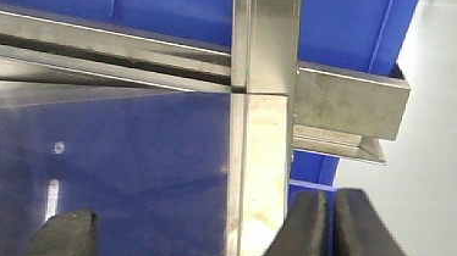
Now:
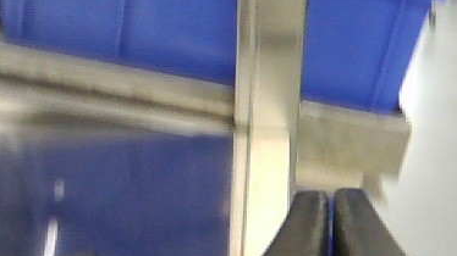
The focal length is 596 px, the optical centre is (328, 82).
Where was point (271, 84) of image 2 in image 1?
[268, 46]
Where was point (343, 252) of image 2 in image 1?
on the gripper
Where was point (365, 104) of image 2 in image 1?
[364, 65]
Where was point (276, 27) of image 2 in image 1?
out of view
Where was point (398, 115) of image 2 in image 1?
[397, 76]
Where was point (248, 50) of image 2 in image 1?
[244, 11]
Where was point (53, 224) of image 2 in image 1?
[51, 182]
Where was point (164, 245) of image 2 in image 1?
[162, 201]
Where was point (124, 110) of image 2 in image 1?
[120, 72]
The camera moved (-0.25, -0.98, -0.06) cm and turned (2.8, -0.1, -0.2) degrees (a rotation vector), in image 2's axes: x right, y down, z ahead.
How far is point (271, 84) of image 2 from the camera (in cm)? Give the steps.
Match in image 1: (268, 46)
Lens distortion: small
Corrected for the turn = (268, 46) rotated by (-2.8, 0.1, 0.2) degrees = (269, 75)
Shift in y = 75 - 84 = -9 px, too small to triangulate
Estimated depth ≈ 60.9 cm
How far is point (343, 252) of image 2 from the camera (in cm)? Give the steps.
Match in image 1: it moves with the camera, so can't triangulate
Estimated depth ≈ 9.4 cm
